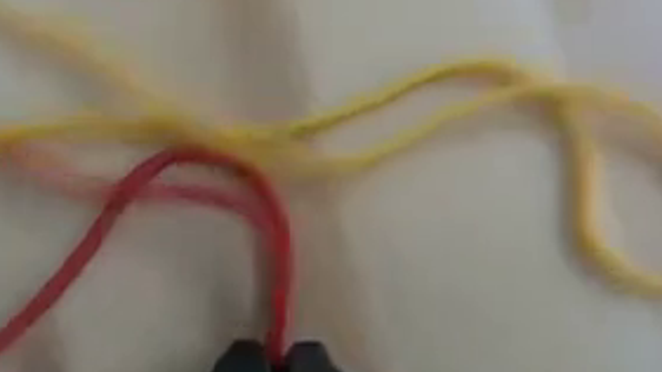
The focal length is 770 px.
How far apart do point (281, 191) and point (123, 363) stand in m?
0.035

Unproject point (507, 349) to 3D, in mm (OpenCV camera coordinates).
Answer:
(25, 24, 115)

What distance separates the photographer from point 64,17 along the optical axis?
12.1 cm

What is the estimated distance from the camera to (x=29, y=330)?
0.103m

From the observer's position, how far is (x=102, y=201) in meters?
0.111

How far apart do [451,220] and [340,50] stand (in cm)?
3.2

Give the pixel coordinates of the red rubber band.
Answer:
[38, 262]

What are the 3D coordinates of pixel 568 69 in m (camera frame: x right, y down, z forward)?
(0.038, -0.019, 0.134)

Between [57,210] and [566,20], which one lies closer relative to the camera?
[57,210]

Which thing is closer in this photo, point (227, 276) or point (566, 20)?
point (227, 276)

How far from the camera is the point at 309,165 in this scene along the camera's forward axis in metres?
0.120

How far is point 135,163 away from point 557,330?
0.067 m

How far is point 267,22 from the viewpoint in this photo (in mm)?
127

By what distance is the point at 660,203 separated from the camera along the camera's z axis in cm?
12.8

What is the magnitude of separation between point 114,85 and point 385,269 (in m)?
0.050

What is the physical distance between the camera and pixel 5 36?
0.118 m

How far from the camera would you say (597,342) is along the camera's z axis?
11.8 centimetres
